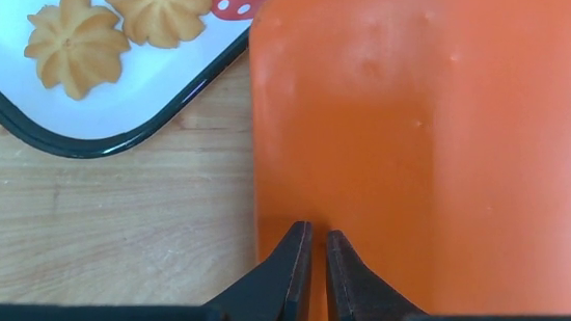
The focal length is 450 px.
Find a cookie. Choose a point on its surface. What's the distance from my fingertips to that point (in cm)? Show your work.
Where the fingertips would meet: at (317, 238), depth ≈ 14.9 cm
Cookie: at (77, 45), depth ≈ 19.8 cm
Forward = object depth - fingertip depth = 19.8 - 14.9 = 4.9 cm
Right of the fingertips ≈ -10.7 cm
Down from the fingertips ≈ -8.0 cm
Total distance = √(forward² + right² + down²) = √(4.9² + (-10.7)² + (-8.0)²) = 14.2 cm
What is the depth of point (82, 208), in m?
0.205
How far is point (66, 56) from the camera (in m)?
0.197
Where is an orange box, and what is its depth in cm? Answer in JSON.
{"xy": [502, 121], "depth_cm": 15.3}
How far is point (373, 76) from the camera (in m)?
0.150
